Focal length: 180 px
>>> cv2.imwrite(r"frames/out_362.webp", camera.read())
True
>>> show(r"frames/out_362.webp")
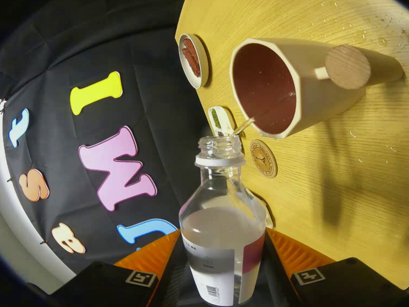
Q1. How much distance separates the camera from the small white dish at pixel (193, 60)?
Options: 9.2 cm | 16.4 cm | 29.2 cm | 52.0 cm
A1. 52.0 cm

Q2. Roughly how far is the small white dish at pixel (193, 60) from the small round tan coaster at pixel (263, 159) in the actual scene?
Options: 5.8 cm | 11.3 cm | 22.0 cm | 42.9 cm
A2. 42.9 cm

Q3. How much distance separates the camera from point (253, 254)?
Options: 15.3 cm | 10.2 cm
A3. 10.2 cm

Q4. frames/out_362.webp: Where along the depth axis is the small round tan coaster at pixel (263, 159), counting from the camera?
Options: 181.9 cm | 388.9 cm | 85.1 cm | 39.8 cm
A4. 39.8 cm

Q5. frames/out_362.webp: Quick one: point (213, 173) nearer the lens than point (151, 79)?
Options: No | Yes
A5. Yes

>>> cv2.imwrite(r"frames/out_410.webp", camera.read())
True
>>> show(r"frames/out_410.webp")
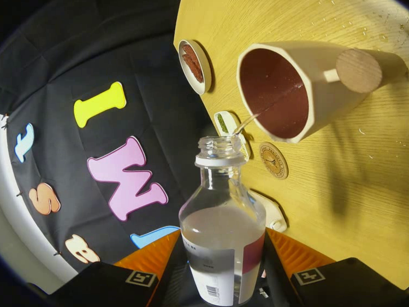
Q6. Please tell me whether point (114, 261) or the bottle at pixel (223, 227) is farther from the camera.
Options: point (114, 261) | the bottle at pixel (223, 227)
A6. point (114, 261)

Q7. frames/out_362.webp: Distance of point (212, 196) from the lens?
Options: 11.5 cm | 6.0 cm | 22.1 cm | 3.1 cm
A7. 11.5 cm

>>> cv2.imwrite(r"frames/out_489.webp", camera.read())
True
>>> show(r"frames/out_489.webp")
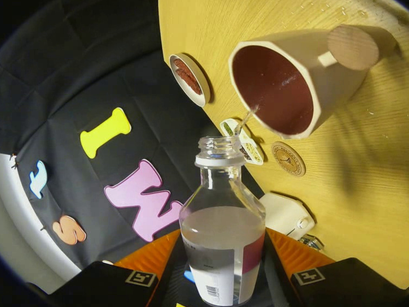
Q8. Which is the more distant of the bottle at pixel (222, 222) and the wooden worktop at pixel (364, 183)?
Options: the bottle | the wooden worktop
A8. the wooden worktop

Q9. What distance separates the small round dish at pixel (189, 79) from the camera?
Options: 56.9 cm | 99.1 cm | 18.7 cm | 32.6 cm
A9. 56.9 cm

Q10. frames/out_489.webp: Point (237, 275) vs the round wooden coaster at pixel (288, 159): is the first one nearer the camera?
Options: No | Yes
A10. Yes

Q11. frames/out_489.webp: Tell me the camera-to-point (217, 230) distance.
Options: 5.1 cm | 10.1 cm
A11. 10.1 cm

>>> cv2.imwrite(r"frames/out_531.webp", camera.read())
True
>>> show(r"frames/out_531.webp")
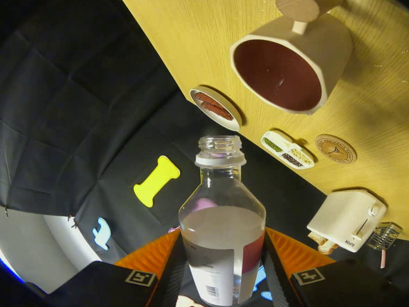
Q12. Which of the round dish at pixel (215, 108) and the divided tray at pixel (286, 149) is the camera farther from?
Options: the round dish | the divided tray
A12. the round dish

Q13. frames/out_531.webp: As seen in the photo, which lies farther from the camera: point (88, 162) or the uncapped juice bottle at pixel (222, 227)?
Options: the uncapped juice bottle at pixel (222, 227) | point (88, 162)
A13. point (88, 162)

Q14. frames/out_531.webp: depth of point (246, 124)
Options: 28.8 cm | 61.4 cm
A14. 61.4 cm

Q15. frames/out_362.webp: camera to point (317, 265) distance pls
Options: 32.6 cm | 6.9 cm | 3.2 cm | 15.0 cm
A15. 6.9 cm

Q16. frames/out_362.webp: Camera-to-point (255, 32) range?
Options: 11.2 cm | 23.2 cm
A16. 23.2 cm

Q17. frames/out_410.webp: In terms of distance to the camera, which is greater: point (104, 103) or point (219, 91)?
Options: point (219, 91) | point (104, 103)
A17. point (104, 103)

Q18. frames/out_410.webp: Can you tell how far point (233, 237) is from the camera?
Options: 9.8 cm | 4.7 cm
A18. 9.8 cm

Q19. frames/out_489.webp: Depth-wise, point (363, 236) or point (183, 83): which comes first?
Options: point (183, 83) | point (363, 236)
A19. point (363, 236)

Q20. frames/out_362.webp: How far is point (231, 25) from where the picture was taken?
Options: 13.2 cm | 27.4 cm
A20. 27.4 cm

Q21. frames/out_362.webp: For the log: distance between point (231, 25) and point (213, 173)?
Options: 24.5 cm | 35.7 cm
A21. 35.7 cm

